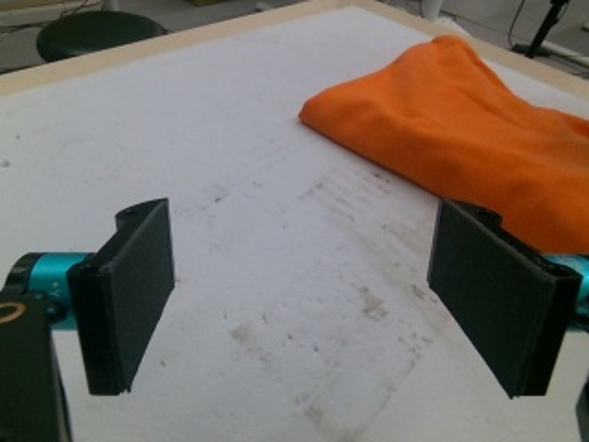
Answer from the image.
is the spot at pixel 411,302 behind the spot at pixel 267,23 depth-wise
True or false? -> False
Which is further into the scene, the spot at pixel 256,262 or the spot at pixel 11,288? -> The spot at pixel 256,262
Now find how far the spot at pixel 11,288 is from the spot at pixel 348,207. (Unit: millimeters) A rough figure will do. Don't use digits. -> Two hundred twenty-eight millimetres
Estimate how far from the lens the spot at pixel 510,157 is. (Unit: millimeters) A rough figure will do. Don't use digits. -> Two hundred seventy-five millimetres
Any idea how far the spot at pixel 319,286 is from the spot at pixel 256,262 in millimeters? A rough figure will do. Don't use digits. -> Thirty-nine millimetres
